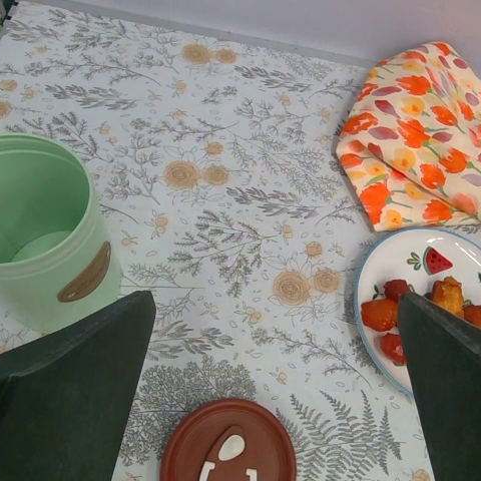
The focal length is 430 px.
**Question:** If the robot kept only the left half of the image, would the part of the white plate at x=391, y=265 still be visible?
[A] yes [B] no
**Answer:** B

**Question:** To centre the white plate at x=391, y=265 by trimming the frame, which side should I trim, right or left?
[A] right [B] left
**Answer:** B

